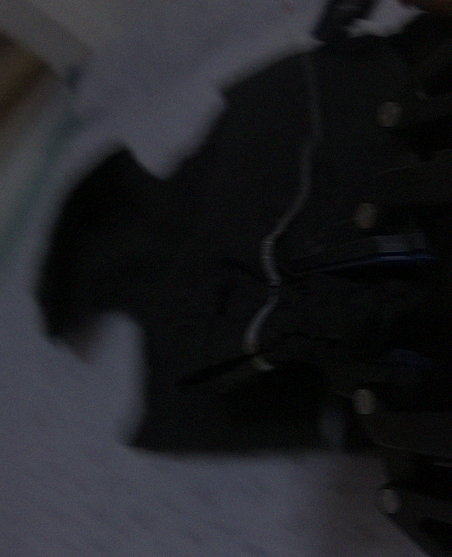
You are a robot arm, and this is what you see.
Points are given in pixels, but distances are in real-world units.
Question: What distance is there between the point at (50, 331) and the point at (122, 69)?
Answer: 68.1 cm

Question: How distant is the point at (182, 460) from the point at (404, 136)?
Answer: 24.0 cm

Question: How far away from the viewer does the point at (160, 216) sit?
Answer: 32.5 cm

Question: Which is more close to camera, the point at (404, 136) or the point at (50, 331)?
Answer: the point at (404, 136)

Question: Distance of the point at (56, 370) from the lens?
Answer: 36.2 cm

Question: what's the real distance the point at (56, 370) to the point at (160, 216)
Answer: 22.9 cm

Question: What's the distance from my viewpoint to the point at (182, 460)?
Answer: 22.0 cm

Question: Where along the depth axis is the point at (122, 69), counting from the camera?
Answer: 67.8 cm

